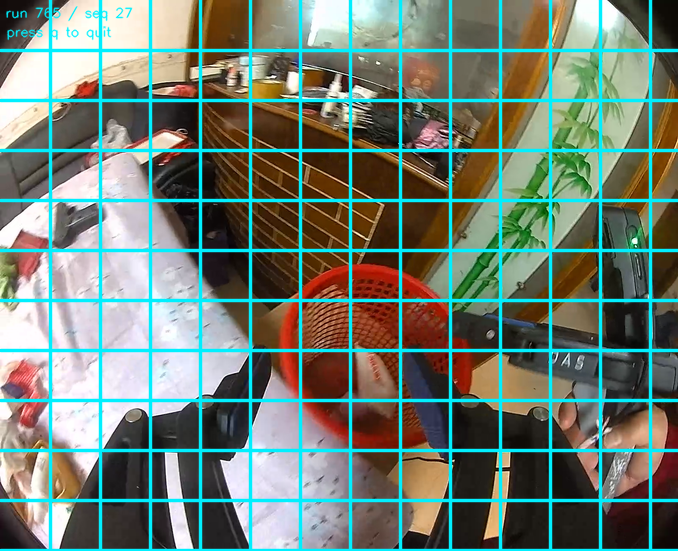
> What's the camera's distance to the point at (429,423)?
I'd say 0.077 m.
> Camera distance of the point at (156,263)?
It's roughly 0.281 m from the lens.
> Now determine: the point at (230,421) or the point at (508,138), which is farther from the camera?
The point at (508,138) is deeper.
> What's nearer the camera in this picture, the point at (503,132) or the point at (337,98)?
The point at (503,132) is the nearer one.
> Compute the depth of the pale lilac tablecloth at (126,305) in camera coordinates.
0.239 m.
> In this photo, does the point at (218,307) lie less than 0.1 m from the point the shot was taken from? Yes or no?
no
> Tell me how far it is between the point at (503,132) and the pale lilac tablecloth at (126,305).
Estimated: 0.575 m.
